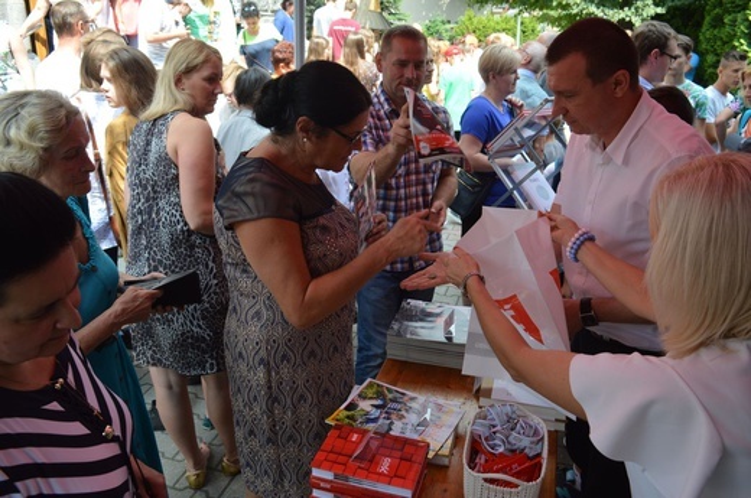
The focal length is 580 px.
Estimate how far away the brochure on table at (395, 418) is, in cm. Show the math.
Endpoints: (347, 398), (453, 434)
Physical size ≈ 31.9 cm
Apparent size = √((453 - 347)² + (434 - 398)²) = 112 px
Distance = focal length × physical size / apparent size = 580 × 31.9 / 112 = 165.2 cm
